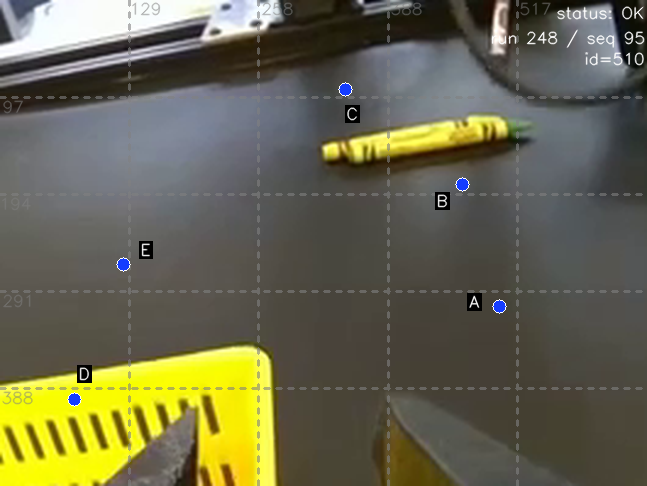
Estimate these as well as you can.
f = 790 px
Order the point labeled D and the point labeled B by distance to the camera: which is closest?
the point labeled D
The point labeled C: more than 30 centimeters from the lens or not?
yes
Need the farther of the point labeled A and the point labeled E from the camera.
the point labeled E
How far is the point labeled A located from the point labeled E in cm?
17.9 centimeters
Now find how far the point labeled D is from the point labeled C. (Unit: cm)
32.7 centimeters
